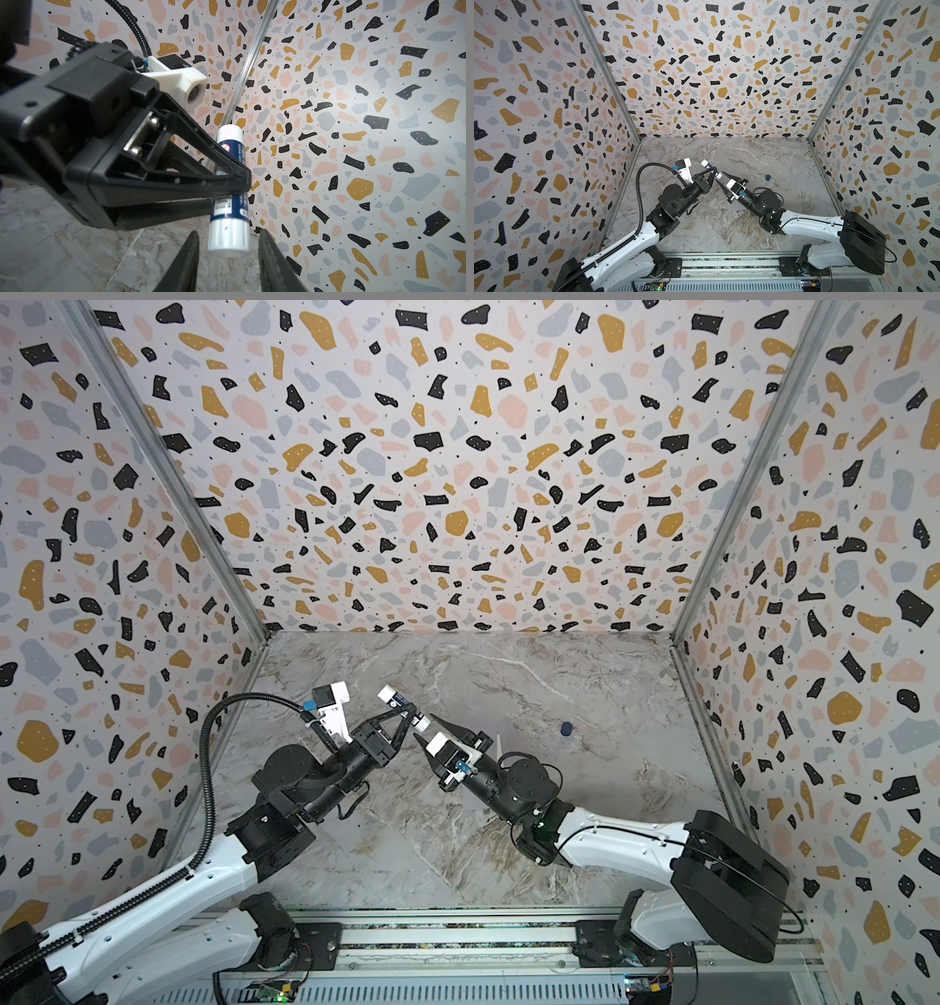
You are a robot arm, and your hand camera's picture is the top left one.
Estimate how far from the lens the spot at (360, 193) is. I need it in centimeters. 47.8 centimeters
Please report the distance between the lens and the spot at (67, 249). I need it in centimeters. 32.7 centimeters
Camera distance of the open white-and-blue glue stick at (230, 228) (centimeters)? 9.2 centimeters
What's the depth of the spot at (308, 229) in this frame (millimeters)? 552 millimeters
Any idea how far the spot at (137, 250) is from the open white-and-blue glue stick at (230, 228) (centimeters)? 40.9 centimeters
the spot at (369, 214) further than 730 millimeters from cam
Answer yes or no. no
